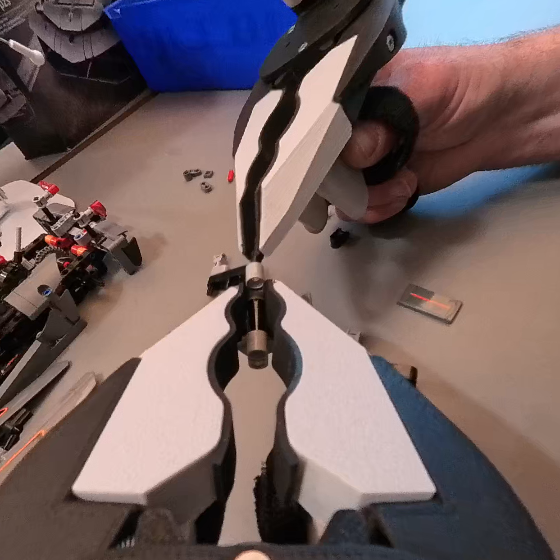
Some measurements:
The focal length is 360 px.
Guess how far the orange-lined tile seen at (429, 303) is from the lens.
Looks like 0.222 meters.

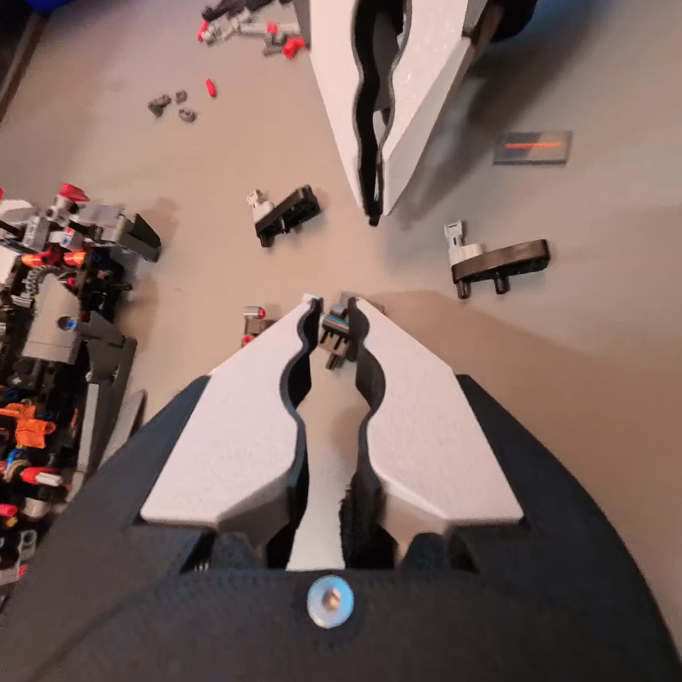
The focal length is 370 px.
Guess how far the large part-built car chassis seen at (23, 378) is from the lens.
Looks like 0.205 meters.

